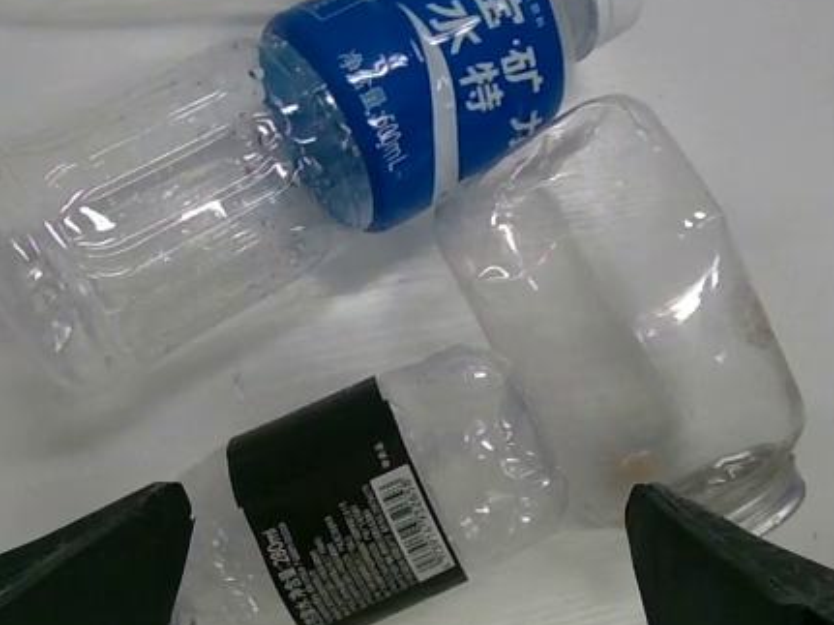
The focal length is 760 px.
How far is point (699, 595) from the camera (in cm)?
11.3
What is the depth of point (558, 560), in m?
0.25
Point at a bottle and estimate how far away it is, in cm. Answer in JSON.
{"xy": [221, 186], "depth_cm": 22.5}
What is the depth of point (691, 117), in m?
0.28
